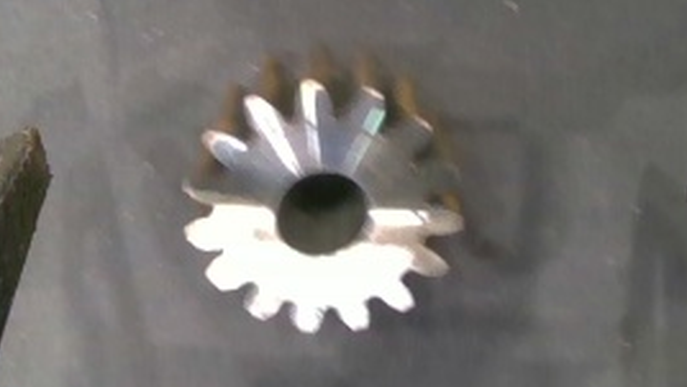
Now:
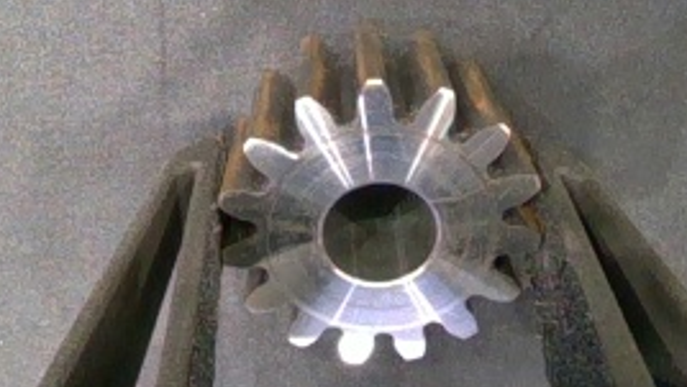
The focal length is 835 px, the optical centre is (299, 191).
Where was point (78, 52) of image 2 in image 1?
[43, 72]
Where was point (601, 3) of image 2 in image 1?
[486, 26]
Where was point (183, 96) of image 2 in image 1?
[134, 109]
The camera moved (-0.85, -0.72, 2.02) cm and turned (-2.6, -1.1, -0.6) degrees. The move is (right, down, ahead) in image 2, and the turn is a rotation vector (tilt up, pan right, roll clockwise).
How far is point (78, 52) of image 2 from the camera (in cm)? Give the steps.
In image 1: (43, 72)
Lens distortion: small
Without the rotation = (43, 72) rotated by (2.6, 1.1, 0.6) degrees = (60, 31)
Disparity in y = 31 - 52 = -21 px
Pixels from centre = 31 - 191 = -160 px
Depth = (focal length × move down - pixels from centre × move ahead) / disparity = (835 × (-0.72) - (-160) × 2.02) / (-21) = (-601.2 - (-323.2)) / (-21) = -278 / (-21) = 13.2 cm
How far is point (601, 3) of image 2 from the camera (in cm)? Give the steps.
In image 1: (486, 26)
Lens distortion: small
Without the rotation = (486, 26) rotated by (2.6, 1.1, 0.6) degrees = (507, -13)
Disparity in x = 507 - 601 = -94 px
Pixels from centre = 507 - 299 = 208 px
Depth = (focal length × move right - pixels from centre × move ahead) / disparity = (835 × (-0.85) - 208 × 2.02) / (-94) = (-709.75 - 420.16) / (-94) = -1129.91 / (-94) = 12.0 cm
